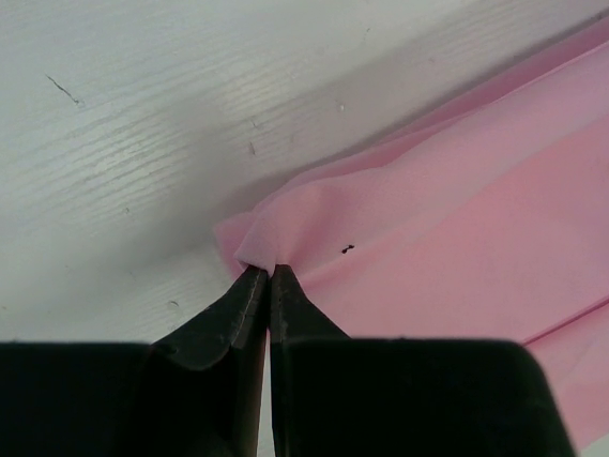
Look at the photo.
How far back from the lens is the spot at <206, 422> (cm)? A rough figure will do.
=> 5 centimeters.
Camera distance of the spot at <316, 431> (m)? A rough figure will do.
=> 0.03 meters.
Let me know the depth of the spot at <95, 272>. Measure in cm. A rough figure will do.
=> 20 centimeters.
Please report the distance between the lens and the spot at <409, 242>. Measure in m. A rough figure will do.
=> 0.23 meters.
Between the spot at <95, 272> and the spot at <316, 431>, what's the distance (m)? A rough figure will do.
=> 0.20 meters.
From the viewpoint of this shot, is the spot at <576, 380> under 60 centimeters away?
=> Yes.
